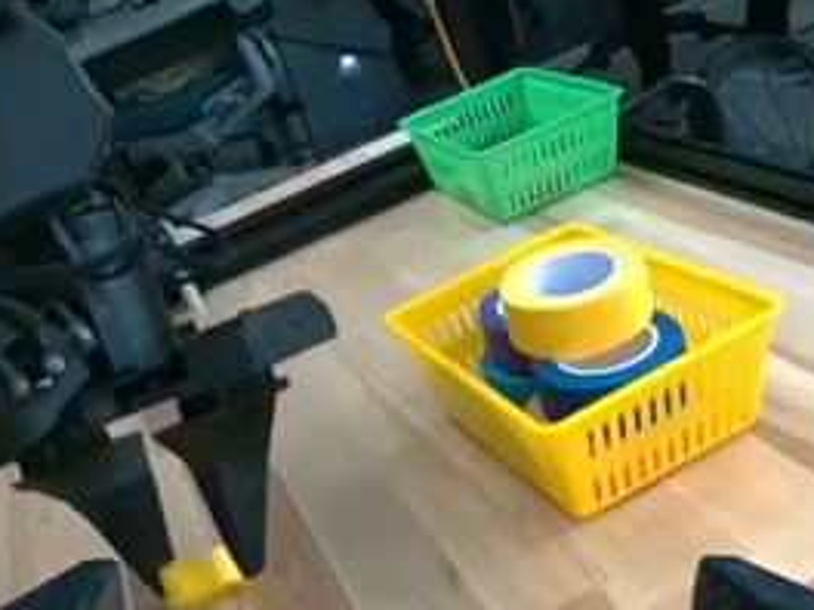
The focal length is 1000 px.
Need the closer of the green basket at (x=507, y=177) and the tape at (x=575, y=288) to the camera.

The tape.

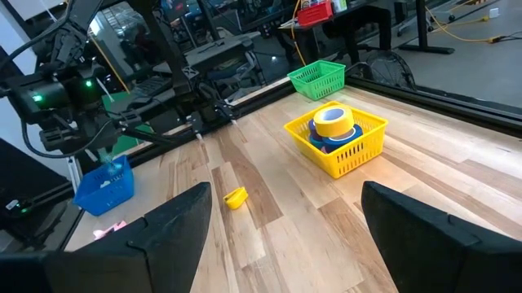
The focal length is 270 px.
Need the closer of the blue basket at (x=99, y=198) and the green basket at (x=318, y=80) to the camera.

The blue basket.

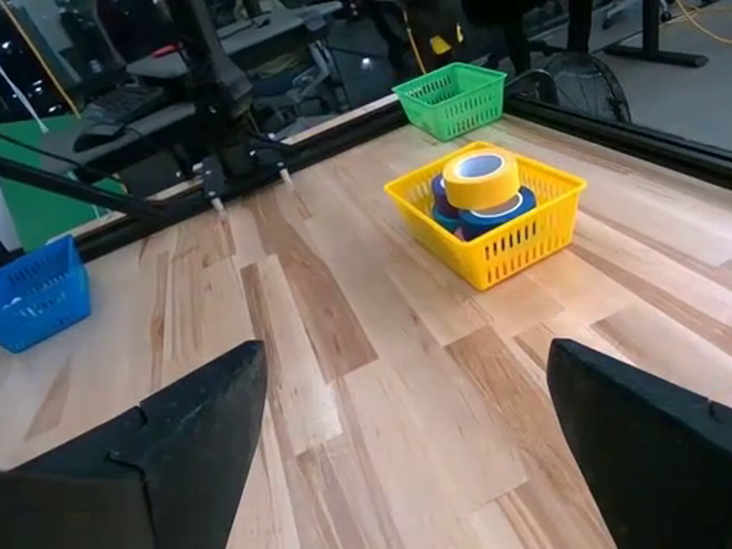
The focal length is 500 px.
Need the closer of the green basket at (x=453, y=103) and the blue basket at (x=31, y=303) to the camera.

The blue basket.

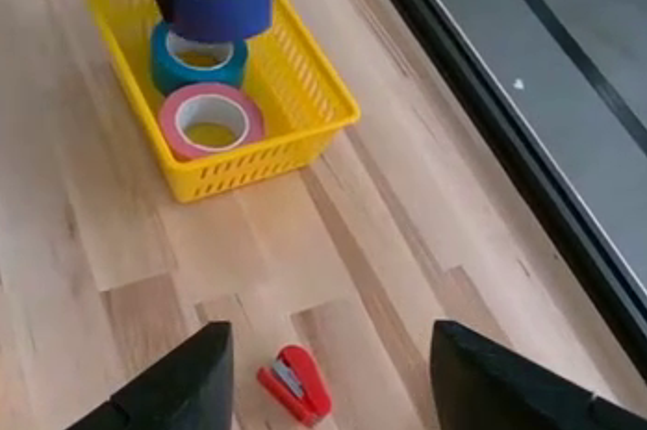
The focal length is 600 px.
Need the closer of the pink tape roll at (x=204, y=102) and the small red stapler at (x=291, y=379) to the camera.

The small red stapler.

